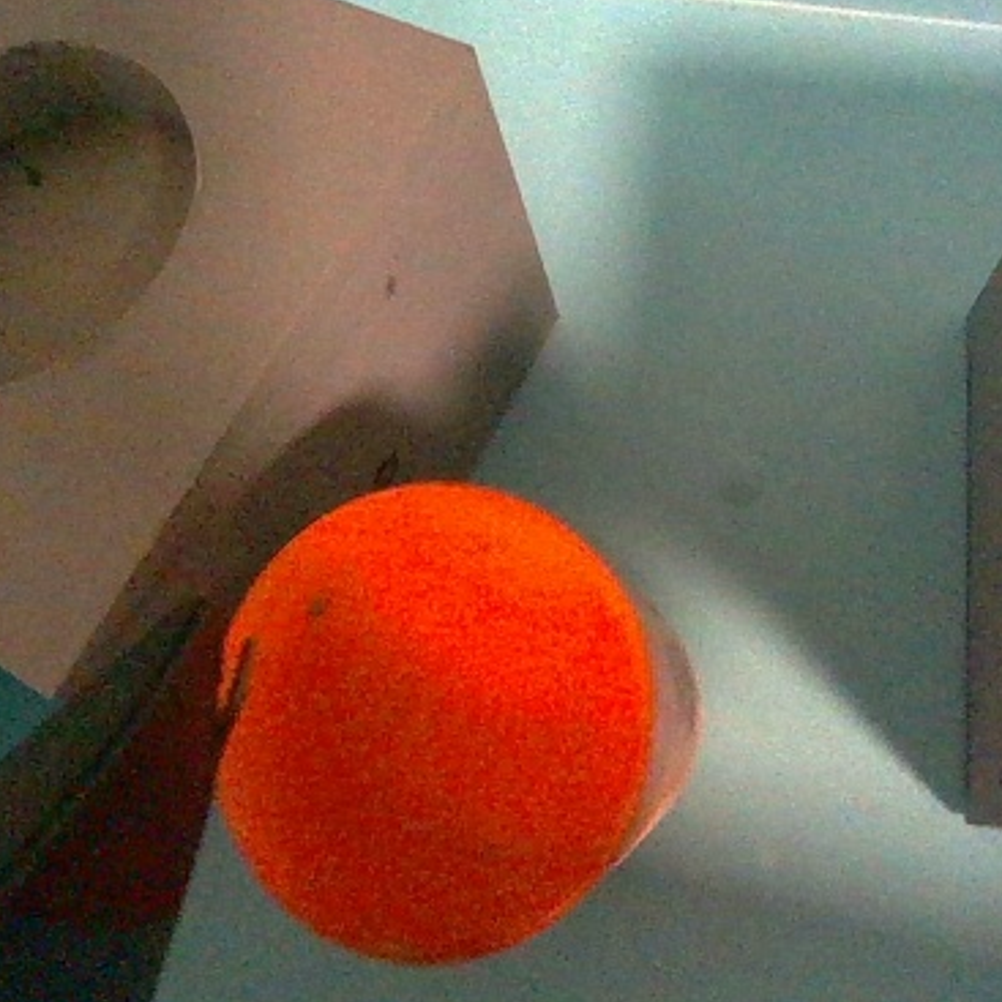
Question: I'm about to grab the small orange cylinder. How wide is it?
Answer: Close to 47 mm.

